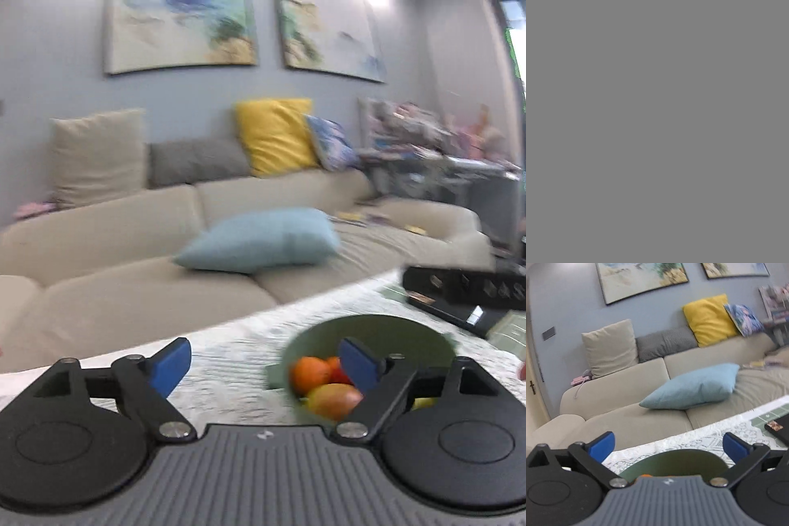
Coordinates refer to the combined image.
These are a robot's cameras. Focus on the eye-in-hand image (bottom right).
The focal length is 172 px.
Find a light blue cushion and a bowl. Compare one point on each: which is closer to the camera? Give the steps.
Light blue cushion: at (694, 387), depth ~ 73.1 cm
Bowl: at (675, 461), depth ~ 31.0 cm
Compare the depths: 31.0 < 73.1
Closer to the camera: bowl
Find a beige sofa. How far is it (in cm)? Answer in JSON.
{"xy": [671, 417], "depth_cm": 74.5}
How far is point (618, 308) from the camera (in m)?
1.38
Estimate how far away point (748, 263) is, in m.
1.31
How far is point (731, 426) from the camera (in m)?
0.50
